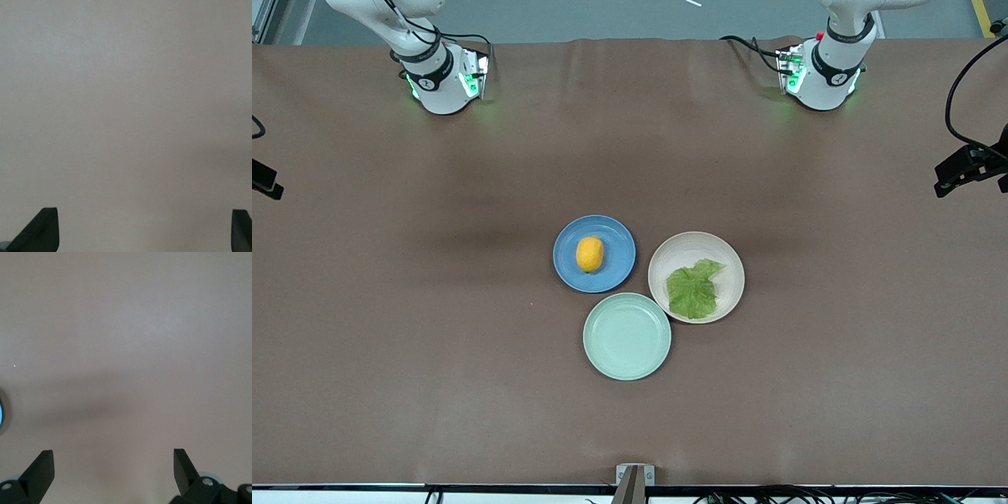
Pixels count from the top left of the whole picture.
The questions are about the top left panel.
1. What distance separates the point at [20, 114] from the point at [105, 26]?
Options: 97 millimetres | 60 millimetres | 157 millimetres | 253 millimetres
253 millimetres
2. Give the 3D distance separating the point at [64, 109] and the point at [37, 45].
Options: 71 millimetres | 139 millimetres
139 millimetres
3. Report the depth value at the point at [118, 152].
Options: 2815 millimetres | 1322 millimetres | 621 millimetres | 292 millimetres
621 millimetres
